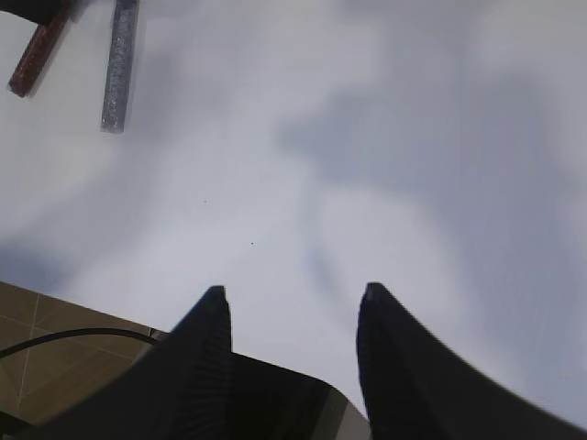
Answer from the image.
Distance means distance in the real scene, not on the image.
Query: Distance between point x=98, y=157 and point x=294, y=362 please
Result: 22.0 cm
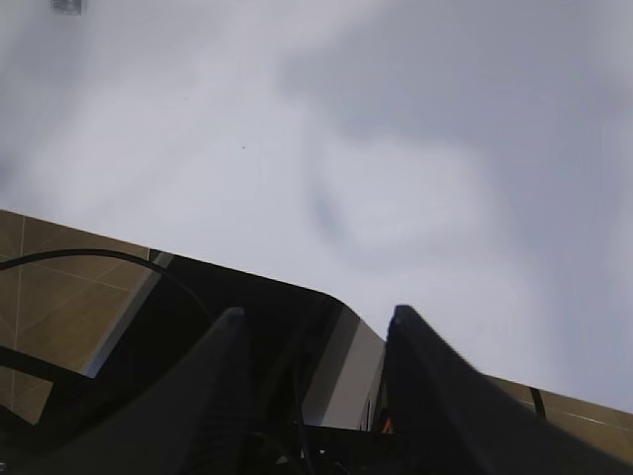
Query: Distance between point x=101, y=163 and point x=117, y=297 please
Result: 99.5 cm
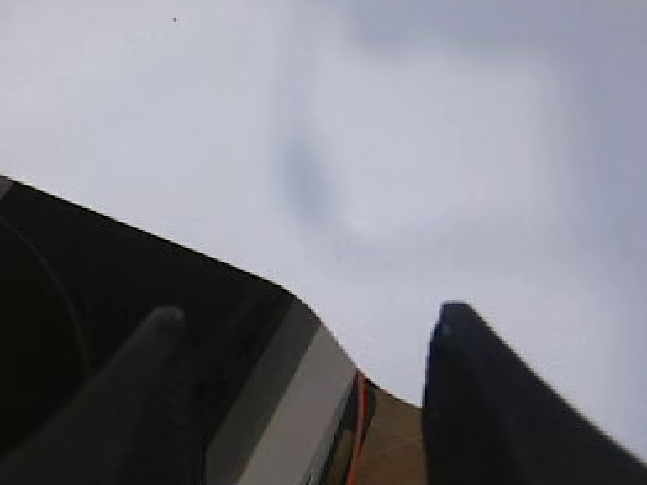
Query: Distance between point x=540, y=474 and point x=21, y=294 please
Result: 56.2 cm
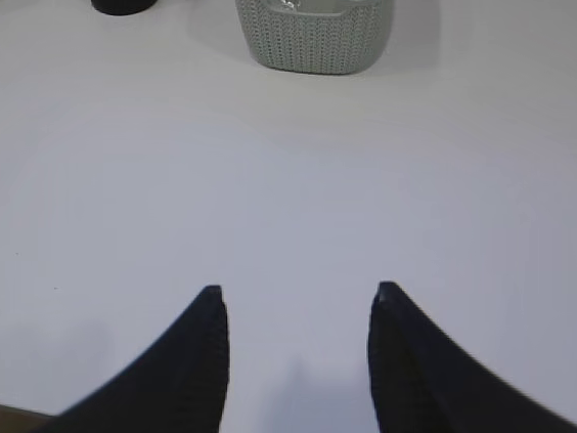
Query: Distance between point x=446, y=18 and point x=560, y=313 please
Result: 37.0 cm
